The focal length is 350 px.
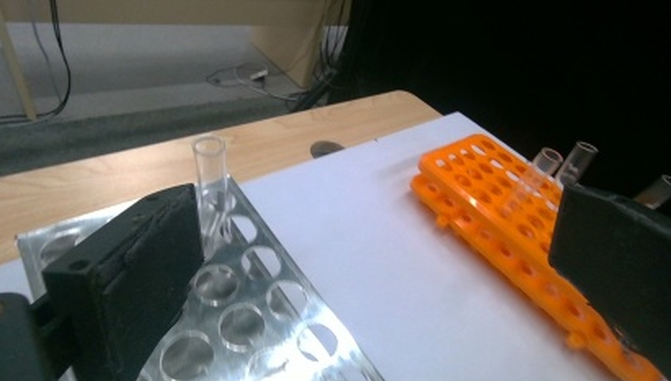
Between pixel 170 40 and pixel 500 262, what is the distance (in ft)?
7.044

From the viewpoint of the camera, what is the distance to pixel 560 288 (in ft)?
0.882

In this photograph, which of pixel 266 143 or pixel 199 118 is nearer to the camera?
pixel 266 143

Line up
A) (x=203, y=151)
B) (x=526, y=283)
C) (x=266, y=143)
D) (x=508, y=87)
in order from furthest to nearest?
(x=508, y=87) → (x=266, y=143) → (x=526, y=283) → (x=203, y=151)

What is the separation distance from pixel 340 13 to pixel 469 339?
1.676 meters

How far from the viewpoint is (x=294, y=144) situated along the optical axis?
1.339 feet

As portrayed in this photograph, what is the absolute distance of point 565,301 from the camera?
0.936 feet

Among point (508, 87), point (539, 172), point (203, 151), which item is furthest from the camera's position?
point (508, 87)

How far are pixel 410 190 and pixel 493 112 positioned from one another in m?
0.897

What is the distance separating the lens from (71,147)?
120.1 centimetres

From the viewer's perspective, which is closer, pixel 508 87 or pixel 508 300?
pixel 508 300

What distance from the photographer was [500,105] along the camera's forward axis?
109.6 cm

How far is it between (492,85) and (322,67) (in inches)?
36.87

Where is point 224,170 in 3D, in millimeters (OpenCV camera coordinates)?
(-56, -10, 178)

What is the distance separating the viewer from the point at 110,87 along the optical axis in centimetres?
149.5

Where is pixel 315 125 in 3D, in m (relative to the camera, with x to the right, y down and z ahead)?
(-0.025, -0.083, 0.449)

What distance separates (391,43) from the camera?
4.414 ft

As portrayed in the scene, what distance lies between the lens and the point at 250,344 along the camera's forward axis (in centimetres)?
14.5

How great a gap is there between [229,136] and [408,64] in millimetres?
1114

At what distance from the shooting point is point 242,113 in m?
1.604

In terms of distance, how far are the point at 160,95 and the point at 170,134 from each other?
0.932 feet

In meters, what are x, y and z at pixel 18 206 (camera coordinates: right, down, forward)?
(-0.237, 0.012, 0.263)

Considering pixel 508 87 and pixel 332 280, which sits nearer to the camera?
pixel 332 280
